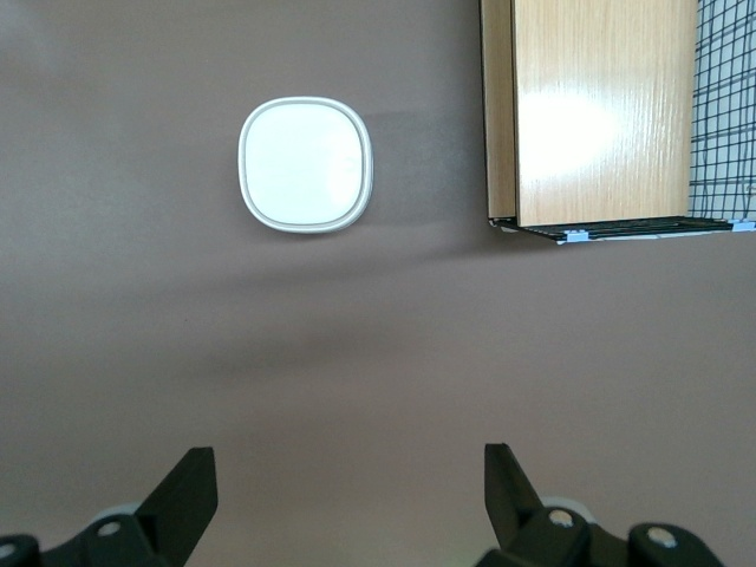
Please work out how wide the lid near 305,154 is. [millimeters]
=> Approx. 129 mm
